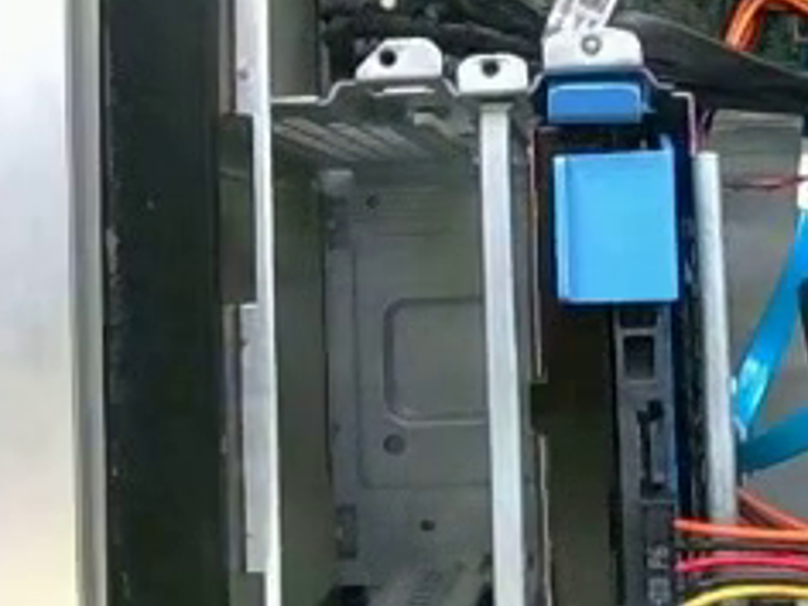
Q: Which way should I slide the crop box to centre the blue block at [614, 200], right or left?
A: Right
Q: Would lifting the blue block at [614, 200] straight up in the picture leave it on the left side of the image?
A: No
